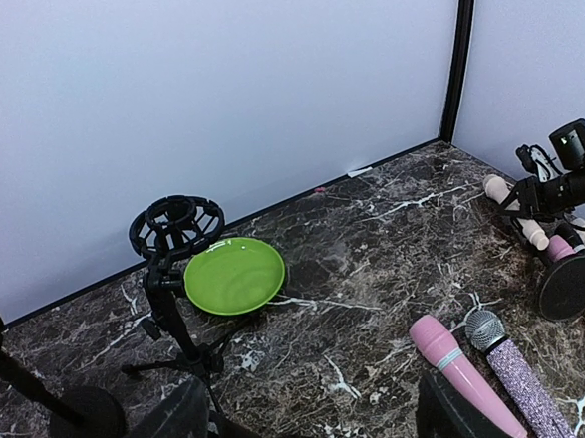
> With the gripper at the image centre, which of its sides is less likely to bump the glitter microphone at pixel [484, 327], right or left?
left
> With the camera's rightward direction counted as positive, is the sideways correction the gripper needs to line up with the glitter microphone positive or negative?
positive
